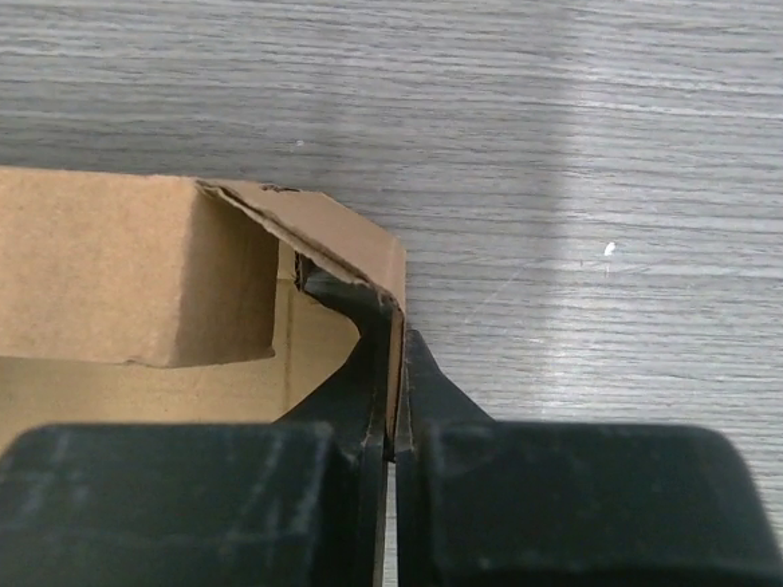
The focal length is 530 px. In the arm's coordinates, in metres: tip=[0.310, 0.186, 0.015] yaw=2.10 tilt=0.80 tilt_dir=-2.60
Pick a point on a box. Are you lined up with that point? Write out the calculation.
Box: at (137, 298)
Going straight down, the gripper lands at: (393, 338)
Gap right in the image ≈ -0.037 m
Gap up in the image ≈ 0.020 m
Image right, in the arm's axes = (cos(yaw), sin(yaw)) = (cos(2.10), sin(2.10)) = (-0.505, 0.863)
Image up, in the arm's axes = (-sin(yaw), cos(yaw)) = (-0.863, -0.505)
Move = gap right × image right + gap up × image up = -0.037 × (-0.505, 0.863) + 0.020 × (-0.863, -0.505) = (0.001, -0.042) m
New position = tip + move = (0.310, 0.186) + (0.001, -0.042) = (0.311, 0.144) m
Length of the move = √(0.001² + (-0.042)²) = 0.042 m
Lined up (within 0.02 m)? 0.042 ≥ 0.02, so no
